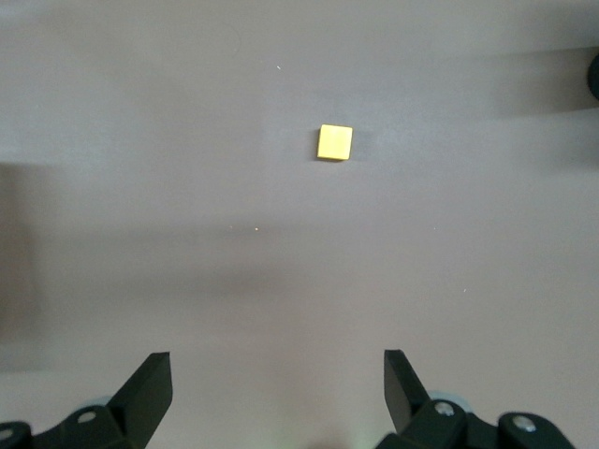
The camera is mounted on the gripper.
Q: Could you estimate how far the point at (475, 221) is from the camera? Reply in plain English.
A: From where the picture was taken, the point at (475, 221) is about 63.4 cm away.
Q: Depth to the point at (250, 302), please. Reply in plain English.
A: The point at (250, 302) sits 66.4 cm from the camera.
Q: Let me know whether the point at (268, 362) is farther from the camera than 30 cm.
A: yes
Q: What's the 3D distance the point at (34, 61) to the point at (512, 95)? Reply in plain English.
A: From the point at (34, 61) to the point at (512, 95) it is 80.3 cm.
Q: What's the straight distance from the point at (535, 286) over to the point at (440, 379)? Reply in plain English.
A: The straight-line distance between the point at (535, 286) and the point at (440, 379) is 24.4 cm.
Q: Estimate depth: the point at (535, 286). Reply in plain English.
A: Looking through the camera, the point at (535, 286) is about 65.1 cm away.
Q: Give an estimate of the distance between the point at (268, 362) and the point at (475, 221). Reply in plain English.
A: Measured point to point, the point at (268, 362) and the point at (475, 221) are 45.8 cm apart.
